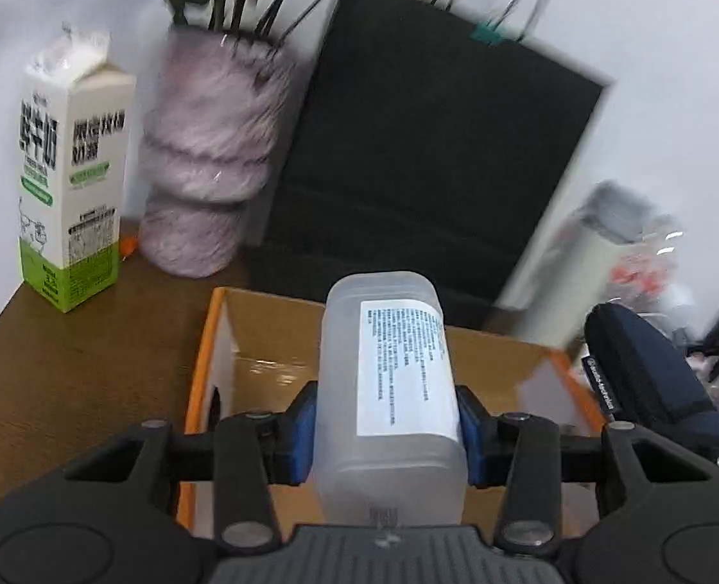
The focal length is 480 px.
Of the brown table at column 49, row 380 and the open cardboard box at column 260, row 360, the more distant from the viewpoint is the open cardboard box.
The range from the camera to the milk carton at column 68, row 187 is 11.8 inches.
The distance separating point column 178, row 307 and the open cardboard box at column 260, row 360 is roughly 3.8 inches.
